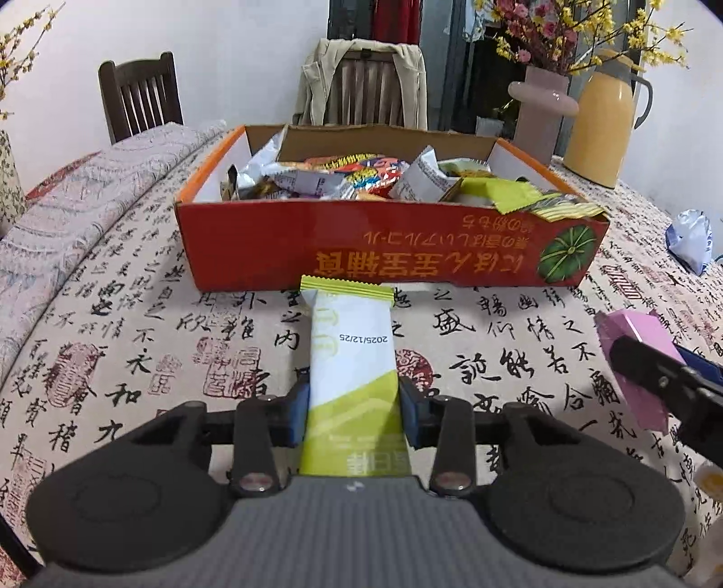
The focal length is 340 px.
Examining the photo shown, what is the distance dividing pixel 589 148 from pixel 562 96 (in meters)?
0.139

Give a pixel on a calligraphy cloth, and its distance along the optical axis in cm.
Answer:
(136, 326), 20.0 cm

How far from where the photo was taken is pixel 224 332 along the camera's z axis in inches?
8.02

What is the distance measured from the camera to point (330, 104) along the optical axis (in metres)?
1.238

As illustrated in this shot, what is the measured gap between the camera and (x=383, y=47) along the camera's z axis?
109.5 centimetres

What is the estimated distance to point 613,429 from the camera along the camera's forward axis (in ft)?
0.516

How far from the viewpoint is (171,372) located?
17.6cm

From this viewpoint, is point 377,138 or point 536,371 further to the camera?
point 377,138

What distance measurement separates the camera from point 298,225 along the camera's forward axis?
198 millimetres

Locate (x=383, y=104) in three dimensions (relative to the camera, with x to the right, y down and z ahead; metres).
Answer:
(0.113, -0.822, 1.249)

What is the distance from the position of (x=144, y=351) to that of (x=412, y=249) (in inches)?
7.41

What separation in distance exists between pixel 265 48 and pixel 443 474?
1.994m

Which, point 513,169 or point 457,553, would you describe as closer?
point 457,553

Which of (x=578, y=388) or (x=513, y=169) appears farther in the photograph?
(x=513, y=169)

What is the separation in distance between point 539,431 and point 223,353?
0.565 feet

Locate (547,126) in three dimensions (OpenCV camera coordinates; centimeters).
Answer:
(37.7, -34.3, 52.5)

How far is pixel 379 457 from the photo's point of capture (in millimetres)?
114

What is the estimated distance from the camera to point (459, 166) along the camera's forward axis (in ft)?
1.013
